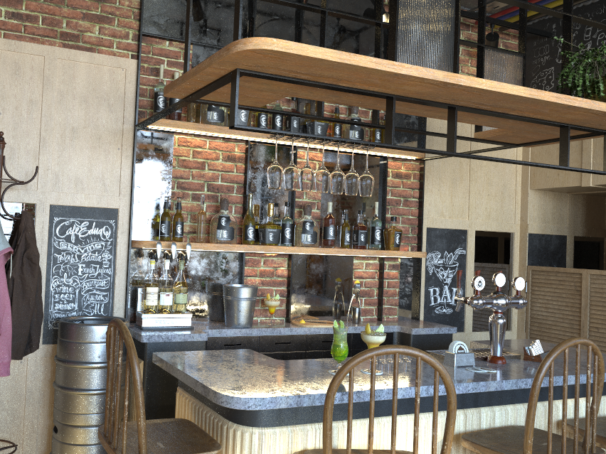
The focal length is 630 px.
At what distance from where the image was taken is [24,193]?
10.7ft

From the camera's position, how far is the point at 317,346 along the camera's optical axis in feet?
12.8

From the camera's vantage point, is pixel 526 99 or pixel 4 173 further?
pixel 4 173

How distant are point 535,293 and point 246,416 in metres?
3.40

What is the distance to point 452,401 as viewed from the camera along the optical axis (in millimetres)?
2000

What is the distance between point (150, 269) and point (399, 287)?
188cm

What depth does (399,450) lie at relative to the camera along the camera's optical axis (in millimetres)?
2317

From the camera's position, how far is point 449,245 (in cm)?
479

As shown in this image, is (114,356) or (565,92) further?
(565,92)

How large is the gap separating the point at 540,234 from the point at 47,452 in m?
3.91

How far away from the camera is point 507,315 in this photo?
16.7 feet

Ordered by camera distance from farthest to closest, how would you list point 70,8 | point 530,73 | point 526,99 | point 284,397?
point 530,73 → point 70,8 → point 526,99 → point 284,397

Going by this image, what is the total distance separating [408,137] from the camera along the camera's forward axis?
4.60m

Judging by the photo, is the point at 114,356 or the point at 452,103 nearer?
the point at 114,356

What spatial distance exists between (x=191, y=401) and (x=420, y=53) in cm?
178

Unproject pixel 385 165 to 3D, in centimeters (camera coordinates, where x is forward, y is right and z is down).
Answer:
(445, 57, -43)

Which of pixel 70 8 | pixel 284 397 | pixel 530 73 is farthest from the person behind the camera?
pixel 530 73

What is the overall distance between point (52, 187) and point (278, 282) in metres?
1.53

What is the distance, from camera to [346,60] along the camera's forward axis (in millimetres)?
2240

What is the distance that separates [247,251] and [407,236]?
4.23 feet

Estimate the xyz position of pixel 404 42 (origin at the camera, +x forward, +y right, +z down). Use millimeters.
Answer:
(2750, 431, -797)

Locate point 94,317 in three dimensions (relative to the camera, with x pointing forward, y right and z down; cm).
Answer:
(341, -116, 51)

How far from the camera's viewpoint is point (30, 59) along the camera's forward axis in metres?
3.28
